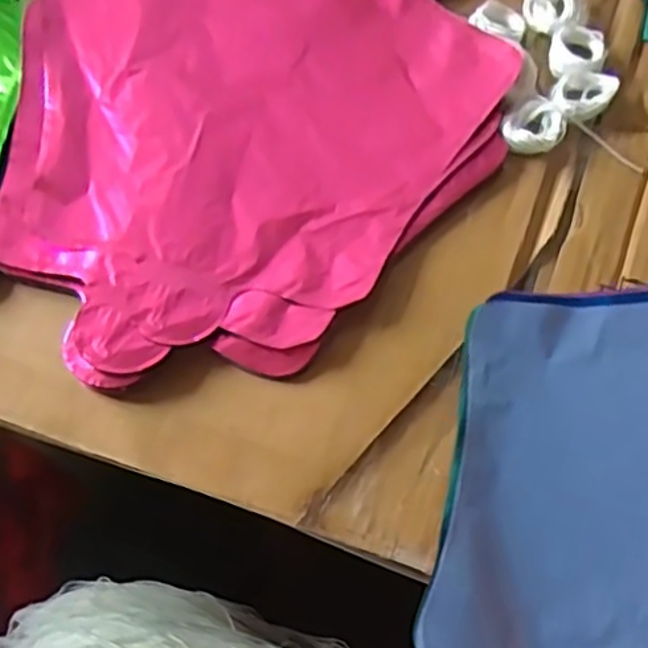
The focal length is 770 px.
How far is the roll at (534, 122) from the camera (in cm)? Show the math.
Edges: (507, 146), (561, 110)
Real size: about 3.1 cm
Apparent size = sqrt((561 - 507)^2 + (146 - 110)^2) = 65 px
Depth = focal length * real size / apparent size = 770 * 3.1 / 65 = 36.7 cm
